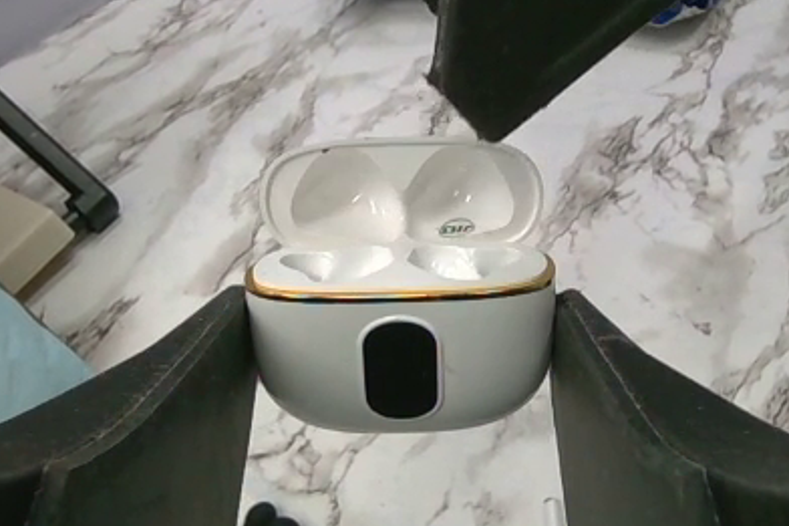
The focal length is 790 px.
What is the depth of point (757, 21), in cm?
51.6
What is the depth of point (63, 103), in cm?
59.6
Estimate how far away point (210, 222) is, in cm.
47.4
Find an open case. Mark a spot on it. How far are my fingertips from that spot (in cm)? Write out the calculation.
Where the fingertips would meet: at (406, 310), depth ≈ 14.9 cm
Open case: at (399, 353), depth ≈ 12.8 cm
Forward = object depth - fingertip depth = 12.8 - 14.9 = -2.1 cm
Right of the fingertips ≈ 0.0 cm
Down from the fingertips ≈ 0.4 cm
Straight-line distance = sqrt(forward^2 + right^2 + down^2) = sqrt((-2.1)^2 + 0.0^2 + 0.4^2) = 2.1 cm
